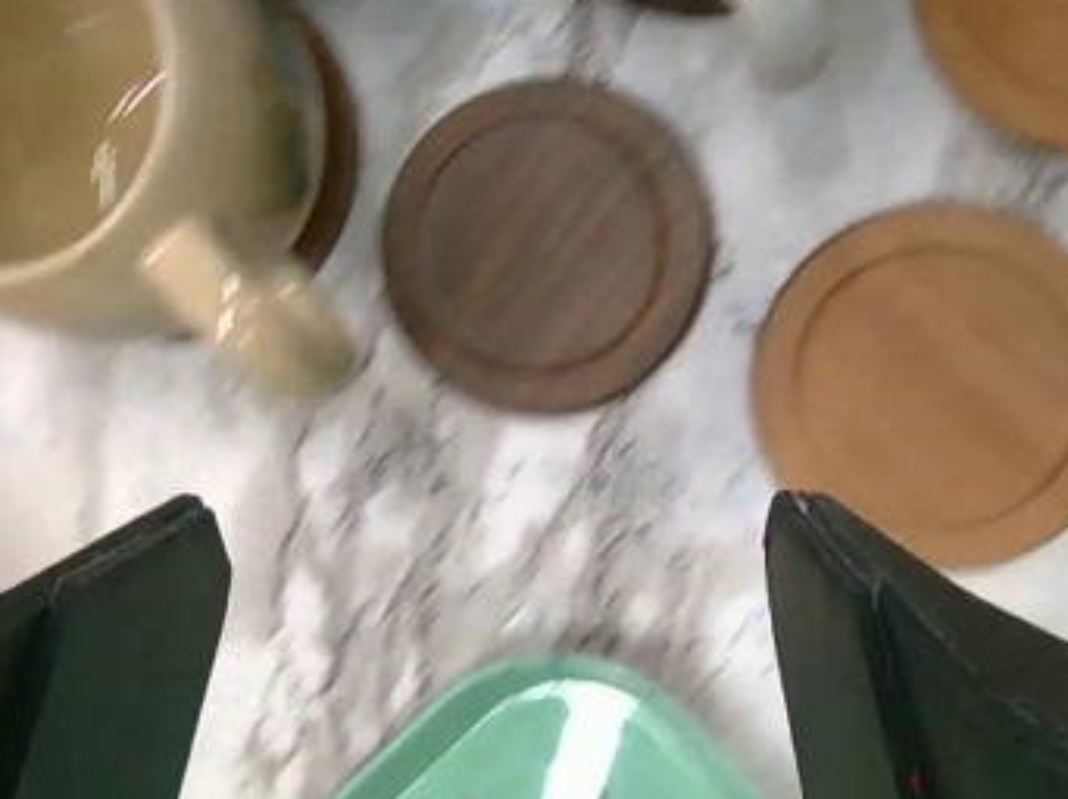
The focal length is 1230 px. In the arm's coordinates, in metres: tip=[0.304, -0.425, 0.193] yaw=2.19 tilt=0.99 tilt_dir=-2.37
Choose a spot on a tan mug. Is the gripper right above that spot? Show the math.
Tan mug: at (57, 107)
Going straight down, the gripper lands at: (674, 505)
Offset right in the image ≈ -0.155 m
Offset up in the image ≈ 0.106 m
Image right, in the arm's axes = (cos(yaw), sin(yaw)) = (cos(2.19), sin(2.19)) = (-0.580, 0.814)
Image up, in the arm's axes = (-sin(yaw), cos(yaw)) = (-0.814, -0.580)
Move = offset right × image right + offset up × image up = -0.155 × (-0.580, 0.814) + 0.106 × (-0.814, -0.580) = (0.004, -0.188) m
Goal = tip + move = (0.304, -0.425) + (0.004, -0.188) = (0.308, -0.613) m
Distance to move = √(0.004² + (-0.188)²) = 0.188 m
Lined up (within 0.02 m)? 0.188 ≥ 0.02, so no
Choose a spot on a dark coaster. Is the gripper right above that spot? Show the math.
Dark coaster: at (548, 245)
Going straight down, the gripper lands at: (674, 505)
Offset right in the image ≈ -0.031 m
Offset up in the image ≈ 0.069 m
Image right, in the arm's axes = (cos(yaw), sin(yaw)) = (cos(2.19), sin(2.19)) = (-0.580, 0.814)
Image up, in the arm's axes = (-sin(yaw), cos(yaw)) = (-0.814, -0.580)
Move = offset right × image right + offset up × image up = -0.031 × (-0.580, 0.814) + 0.069 × (-0.814, -0.580) = (-0.038, -0.065) m
Goal = tip + move = (0.304, -0.425) + (-0.038, -0.065) = (0.266, -0.490) m
Distance to move = √((-0.038)² + (-0.065)²) = 0.075 m
Lined up (within 0.02 m)? 0.075 ≥ 0.02, so no
